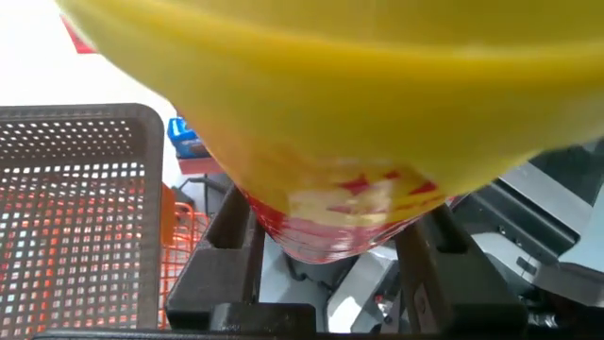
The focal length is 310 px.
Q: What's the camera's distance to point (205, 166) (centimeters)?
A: 68.5 centimeters
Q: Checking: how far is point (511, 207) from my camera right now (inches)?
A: 17.4 inches
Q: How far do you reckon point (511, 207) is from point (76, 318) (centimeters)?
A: 56.3 centimeters
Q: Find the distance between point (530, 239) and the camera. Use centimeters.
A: 42.3 centimeters
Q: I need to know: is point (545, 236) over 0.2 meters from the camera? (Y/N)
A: Y
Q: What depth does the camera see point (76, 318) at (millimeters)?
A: 322 millimeters
